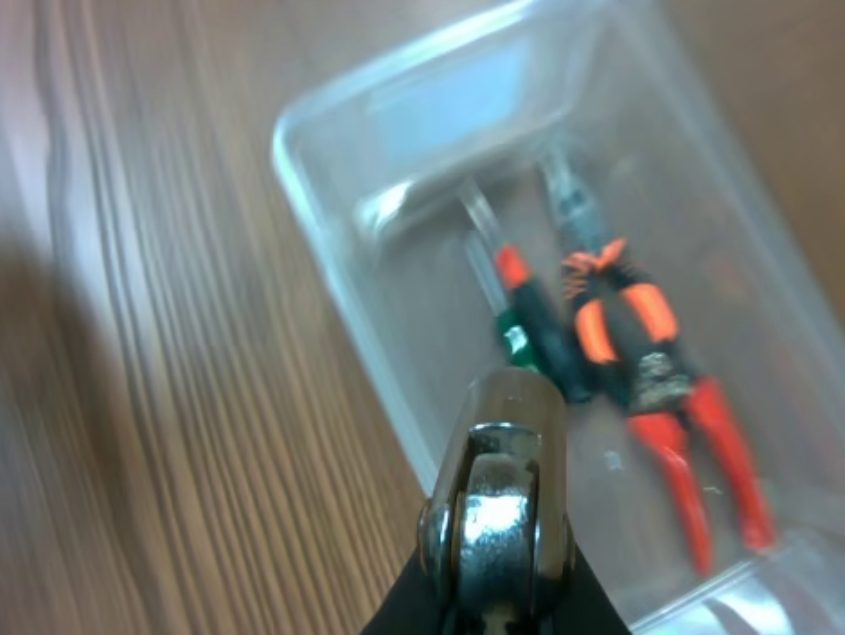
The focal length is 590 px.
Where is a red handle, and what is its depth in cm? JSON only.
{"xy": [657, 429], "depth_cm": 32.2}
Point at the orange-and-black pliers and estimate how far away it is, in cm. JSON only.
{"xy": [673, 398], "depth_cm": 32.0}
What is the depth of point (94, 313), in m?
0.34
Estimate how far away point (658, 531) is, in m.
0.33
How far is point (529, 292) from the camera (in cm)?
33.7
